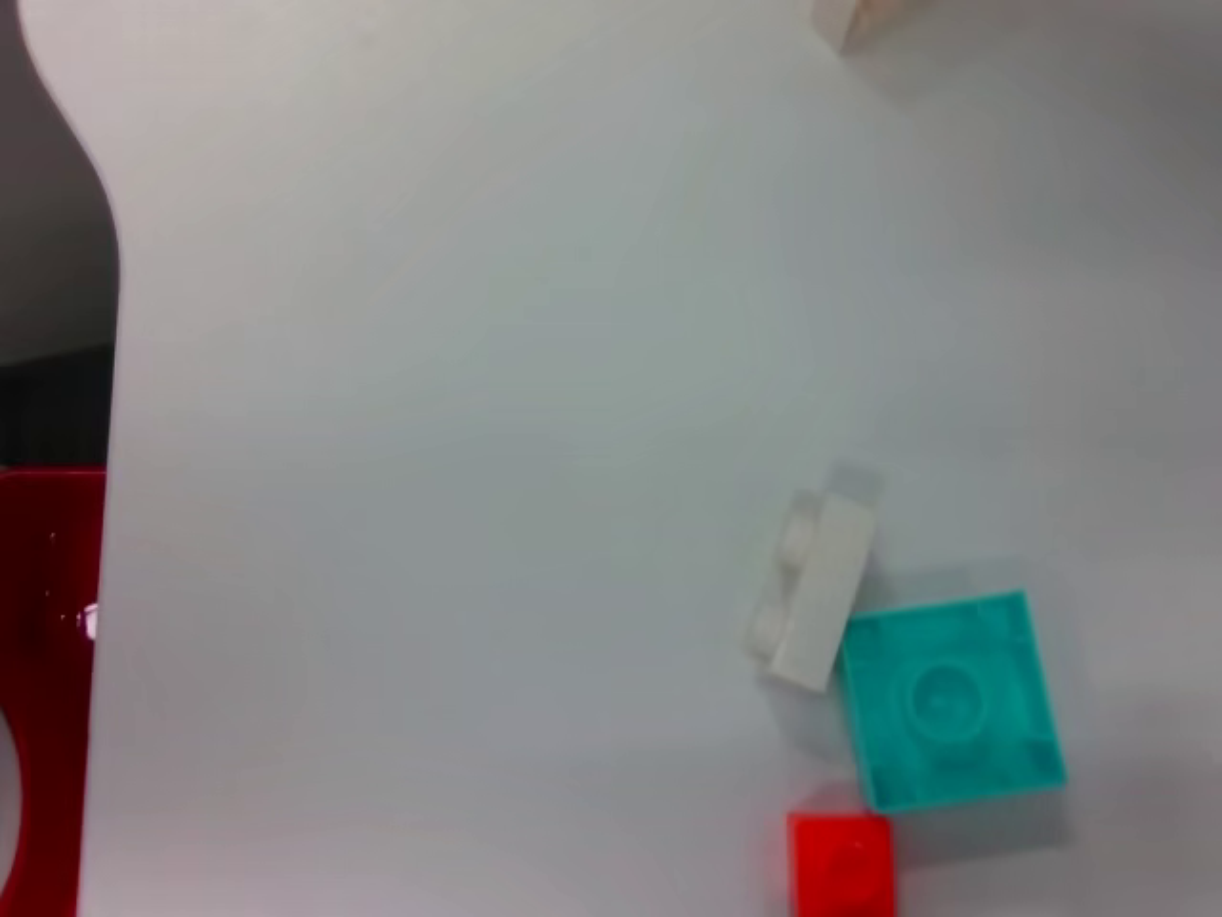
the teal block seen at (949, 698) est. width: 1.3 inches
est. distance the red block seen at (842, 862) to the teal block seen at (949, 698): 1.2 inches
